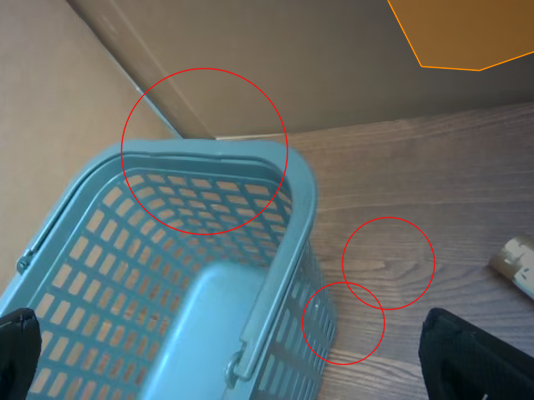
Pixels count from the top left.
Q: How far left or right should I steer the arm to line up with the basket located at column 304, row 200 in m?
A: Right 0.058m
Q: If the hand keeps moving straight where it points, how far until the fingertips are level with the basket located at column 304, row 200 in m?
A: 0.157m
